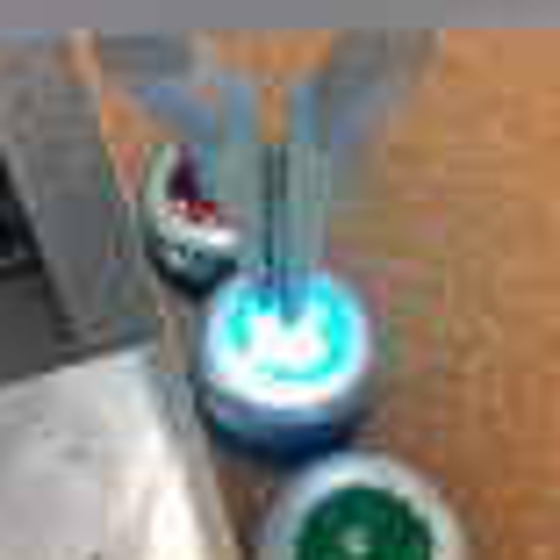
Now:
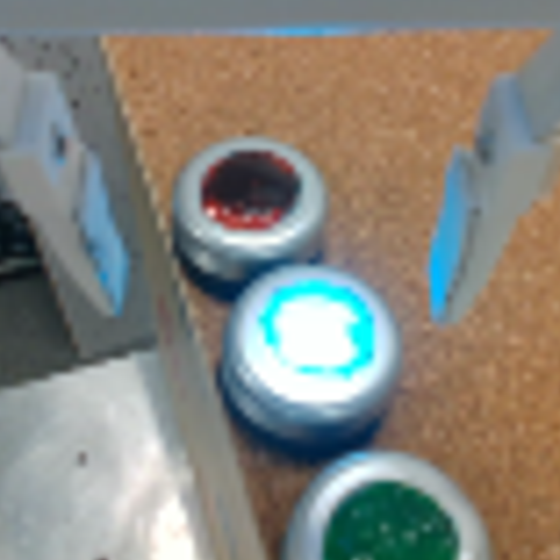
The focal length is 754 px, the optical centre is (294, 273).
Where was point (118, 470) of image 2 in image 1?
[115, 466]
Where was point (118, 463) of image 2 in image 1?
[115, 458]
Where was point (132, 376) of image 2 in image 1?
[132, 370]
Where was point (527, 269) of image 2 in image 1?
[513, 256]
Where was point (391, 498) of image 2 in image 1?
[364, 504]
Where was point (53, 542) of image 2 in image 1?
[51, 539]
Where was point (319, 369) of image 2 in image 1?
[290, 371]
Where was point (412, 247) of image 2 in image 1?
[393, 238]
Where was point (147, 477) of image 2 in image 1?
[144, 472]
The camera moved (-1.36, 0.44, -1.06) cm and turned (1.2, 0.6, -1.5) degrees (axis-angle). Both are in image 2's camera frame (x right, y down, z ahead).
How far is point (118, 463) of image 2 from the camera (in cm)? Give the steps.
In image 1: (115, 458)
Lens distortion: small
Without the rotation = (115, 458) rotated by (-1.2, -0.6, 1.5) degrees = (101, 470)
Disparity in x = 101 - 118 = -17 px
Pixels from centre = 101 - 294 = -193 px
Depth = (focal length * move right - pixels from centre * move ahead) / disparity = (754 * (-1.36) - (-193) * (-1.06)) / (-17) = (-1025.44 - 204.58) / (-17) = -1230.02 / (-17) = 72.4 cm
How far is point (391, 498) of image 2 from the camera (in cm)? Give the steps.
In image 1: (364, 504)
Lens distortion: small
Without the rotation = (364, 504) rotated by (-1.2, -0.6, 1.5) degrees = (350, 523)
Disparity in x = 350 - 391 = -41 px
Pixels from centre = 350 - 294 = 56 px
Depth = (focal length * move right - pixels from centre * move ahead) / disparity = (754 * (-1.36) - 56 * (-1.06)) / (-41) = (-1025.44 - (-59.36)) / (-41) = -966.08 / (-41) = 23.6 cm
